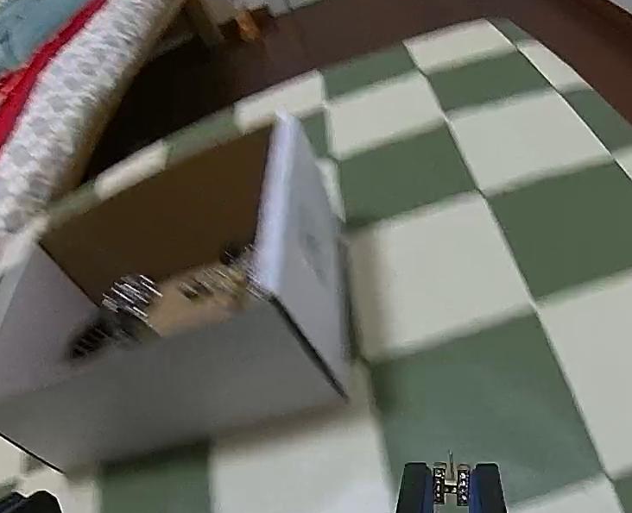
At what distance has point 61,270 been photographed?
12.16 inches

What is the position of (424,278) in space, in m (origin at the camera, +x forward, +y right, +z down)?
(0.238, 0.049, 0.010)

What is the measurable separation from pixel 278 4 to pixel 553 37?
129.9cm

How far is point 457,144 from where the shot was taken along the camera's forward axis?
30.0 cm

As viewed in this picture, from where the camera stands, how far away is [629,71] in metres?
1.045

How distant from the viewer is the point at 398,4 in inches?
69.74

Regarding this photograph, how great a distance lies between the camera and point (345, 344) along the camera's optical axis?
0.745 feet

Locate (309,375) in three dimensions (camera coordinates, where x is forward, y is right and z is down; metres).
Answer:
(0.196, -0.003, 0.044)

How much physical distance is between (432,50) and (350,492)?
346 mm

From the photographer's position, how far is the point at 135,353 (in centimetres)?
18.3

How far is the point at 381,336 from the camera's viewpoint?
0.740ft

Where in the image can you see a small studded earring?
(454, 487)

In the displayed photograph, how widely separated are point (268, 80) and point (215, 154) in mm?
1479

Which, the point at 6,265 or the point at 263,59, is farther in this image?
the point at 263,59

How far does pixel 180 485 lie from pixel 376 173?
0.650ft

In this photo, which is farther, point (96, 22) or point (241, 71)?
point (241, 71)

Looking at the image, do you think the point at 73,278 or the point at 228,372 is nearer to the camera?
the point at 228,372

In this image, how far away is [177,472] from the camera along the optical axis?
22.1 centimetres
